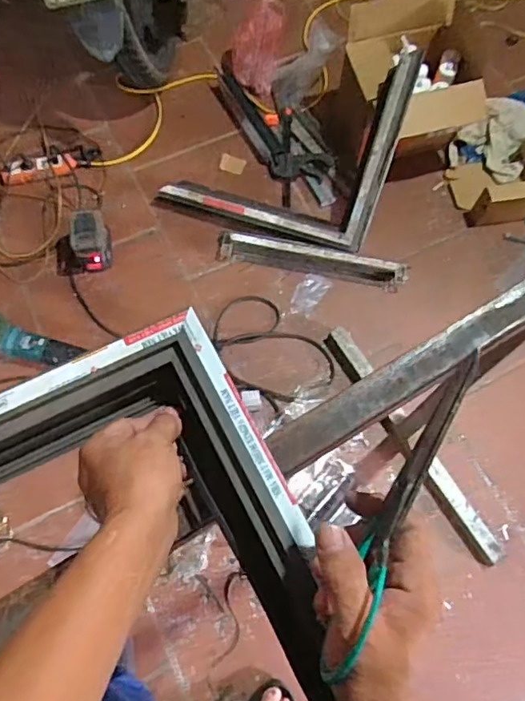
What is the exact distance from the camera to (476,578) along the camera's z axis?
1246 mm

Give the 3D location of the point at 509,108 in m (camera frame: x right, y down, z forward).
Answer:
(0.709, -0.694, 1.641)

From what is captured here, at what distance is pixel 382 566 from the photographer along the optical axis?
13.13 inches

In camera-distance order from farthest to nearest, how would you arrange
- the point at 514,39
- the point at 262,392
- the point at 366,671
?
the point at 514,39 → the point at 262,392 → the point at 366,671

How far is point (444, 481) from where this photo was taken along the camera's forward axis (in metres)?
1.290

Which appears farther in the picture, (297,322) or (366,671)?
(297,322)

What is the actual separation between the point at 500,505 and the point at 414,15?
4.108 ft

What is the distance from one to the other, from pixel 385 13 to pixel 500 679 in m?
1.596

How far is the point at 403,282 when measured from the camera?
1.493 meters

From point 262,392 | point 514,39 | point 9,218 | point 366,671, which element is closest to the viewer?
point 366,671

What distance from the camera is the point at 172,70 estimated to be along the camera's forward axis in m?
1.766

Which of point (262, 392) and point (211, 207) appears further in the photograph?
point (211, 207)

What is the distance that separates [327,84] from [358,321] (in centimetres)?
72.4

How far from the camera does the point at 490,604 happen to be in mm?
1233

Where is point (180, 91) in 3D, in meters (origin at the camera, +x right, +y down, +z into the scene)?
(-0.248, -0.783, 1.731)

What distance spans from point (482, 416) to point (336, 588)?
1151mm

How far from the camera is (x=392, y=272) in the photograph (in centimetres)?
146.8

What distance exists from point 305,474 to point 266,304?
44.7cm

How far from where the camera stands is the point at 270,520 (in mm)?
435

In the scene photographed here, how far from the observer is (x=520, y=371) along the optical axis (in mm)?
1413

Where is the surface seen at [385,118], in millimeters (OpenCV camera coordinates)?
(299, -563, 1390)

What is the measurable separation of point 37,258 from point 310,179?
779 millimetres

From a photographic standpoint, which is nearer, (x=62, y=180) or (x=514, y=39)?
(x=62, y=180)
